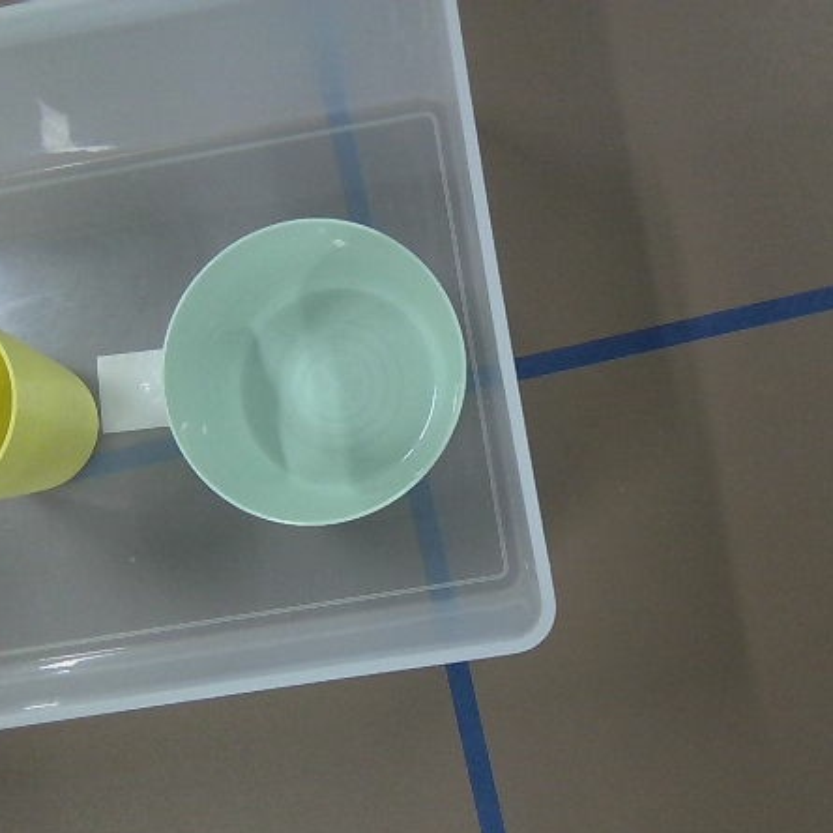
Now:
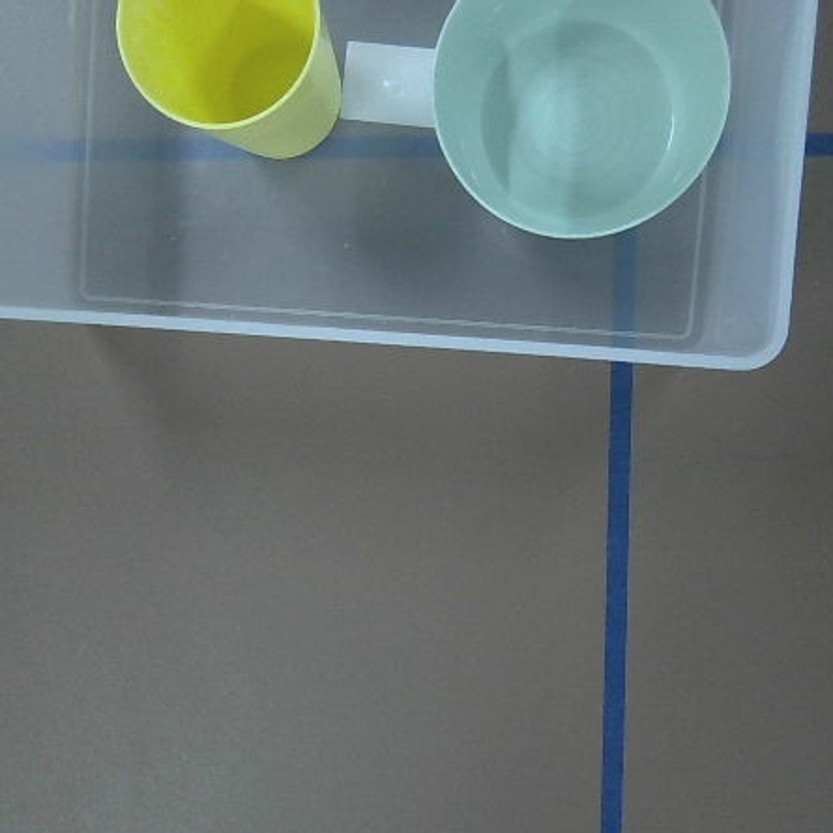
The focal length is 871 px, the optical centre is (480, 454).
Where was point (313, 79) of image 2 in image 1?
[34, 424]
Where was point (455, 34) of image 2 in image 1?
[181, 339]
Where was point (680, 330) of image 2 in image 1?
[498, 569]
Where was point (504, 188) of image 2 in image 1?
[282, 469]
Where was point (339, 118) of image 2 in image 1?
[102, 434]
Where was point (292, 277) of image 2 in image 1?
[84, 606]
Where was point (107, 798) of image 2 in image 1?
out of view
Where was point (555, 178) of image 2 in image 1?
[331, 446]
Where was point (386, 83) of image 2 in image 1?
[145, 387]
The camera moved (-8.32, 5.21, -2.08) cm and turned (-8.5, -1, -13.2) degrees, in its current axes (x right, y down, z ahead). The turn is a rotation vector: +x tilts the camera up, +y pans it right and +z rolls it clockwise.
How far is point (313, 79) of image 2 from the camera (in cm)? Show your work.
Same point in image 1: (34, 424)
Lens distortion: small
Corrected for the turn = (34, 424) rotated by (8.5, 1, 13.2) degrees = (76, 193)
Parallax in x = 76 − 313 = -237 px
Pixels from centre = 76 − 480 = -404 px
Depth = (focal length × move right − pixels from centre × move ahead) ÷ parallax = (871 × (-8.32) − (-404) × (-2.08)) ÷ (-237) = (-7246.72 − 840.32) ÷ (-237) = -8087.04 ÷ (-237) = 34.1 cm
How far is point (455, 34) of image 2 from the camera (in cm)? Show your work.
Same point in image 1: (181, 339)
Lens distortion: small
Corrected for the turn = (181, 339) rotated by (8.5, 1, 13.2) degrees = (237, 139)
Parallax in x = 237 − 455 = -218 px
Pixels from centre = 237 − 480 = -243 px
Depth = (focal length × move right − pixels from centre × move ahead) ÷ parallax = (871 × (-8.32) − (-243) × (-2.08)) ÷ (-218) = (-7246.72 − 505.44) ÷ (-218) = -7752.16 ÷ (-218) = 35.6 cm
